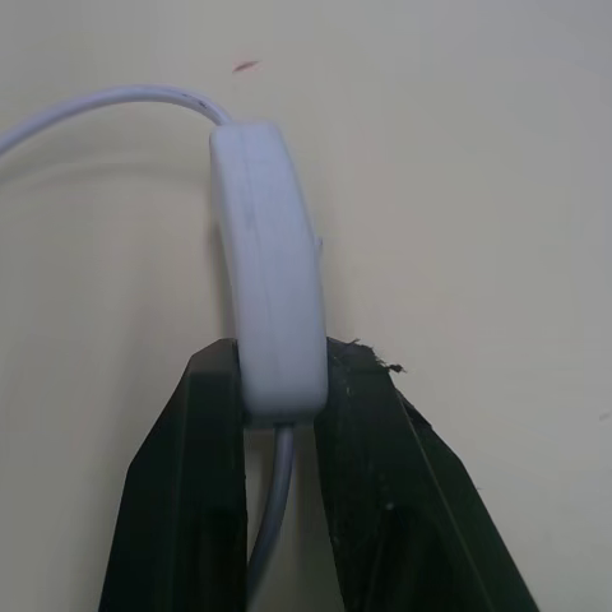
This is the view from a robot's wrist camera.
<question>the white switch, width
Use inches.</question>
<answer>0.6 inches.</answer>
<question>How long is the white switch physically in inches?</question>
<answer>2.0 inches.</answer>
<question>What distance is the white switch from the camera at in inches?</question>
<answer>3.0 inches.</answer>
